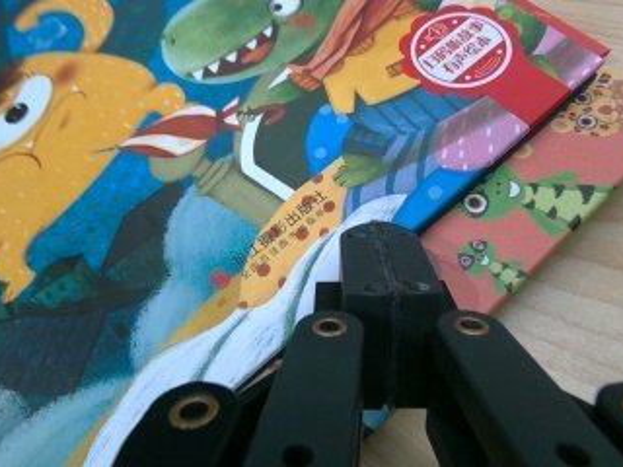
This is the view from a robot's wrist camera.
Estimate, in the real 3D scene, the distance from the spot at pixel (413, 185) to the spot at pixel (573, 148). 4.6 centimetres
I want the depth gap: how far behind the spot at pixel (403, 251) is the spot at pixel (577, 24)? 7.6 centimetres
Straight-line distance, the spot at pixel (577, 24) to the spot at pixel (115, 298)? 18.9 centimetres
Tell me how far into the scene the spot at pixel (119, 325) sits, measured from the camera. 10.1 centimetres
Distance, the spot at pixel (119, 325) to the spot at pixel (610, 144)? 13.5 centimetres
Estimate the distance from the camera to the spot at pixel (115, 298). 10.4 centimetres
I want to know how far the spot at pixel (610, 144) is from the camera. 11.1 centimetres
